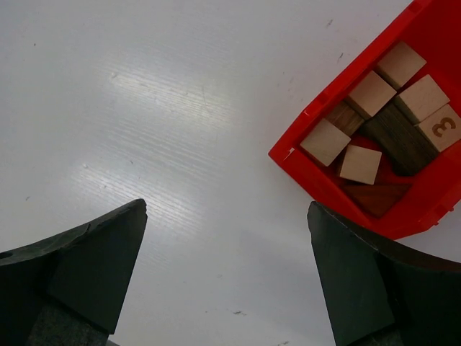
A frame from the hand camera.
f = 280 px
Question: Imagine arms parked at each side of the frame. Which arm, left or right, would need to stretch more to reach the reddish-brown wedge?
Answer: left

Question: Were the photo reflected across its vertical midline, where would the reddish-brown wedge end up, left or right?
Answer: left

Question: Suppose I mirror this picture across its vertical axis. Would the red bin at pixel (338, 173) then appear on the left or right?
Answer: left

